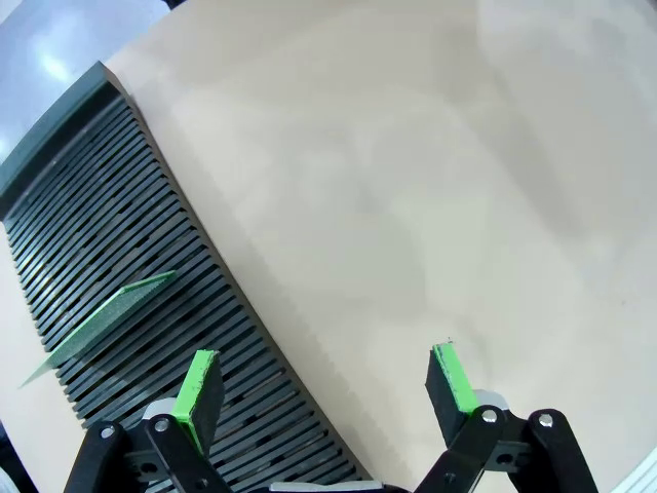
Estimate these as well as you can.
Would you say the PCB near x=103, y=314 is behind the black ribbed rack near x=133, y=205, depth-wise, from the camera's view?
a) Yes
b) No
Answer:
b
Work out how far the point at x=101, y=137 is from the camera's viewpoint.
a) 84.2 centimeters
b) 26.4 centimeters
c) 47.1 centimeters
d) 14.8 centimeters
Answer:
b
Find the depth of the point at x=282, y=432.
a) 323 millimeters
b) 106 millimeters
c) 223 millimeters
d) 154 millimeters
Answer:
c
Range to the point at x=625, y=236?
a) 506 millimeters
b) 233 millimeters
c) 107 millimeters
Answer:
b
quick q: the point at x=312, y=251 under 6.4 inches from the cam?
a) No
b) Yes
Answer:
a
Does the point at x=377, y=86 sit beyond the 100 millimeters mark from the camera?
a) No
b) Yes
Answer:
b
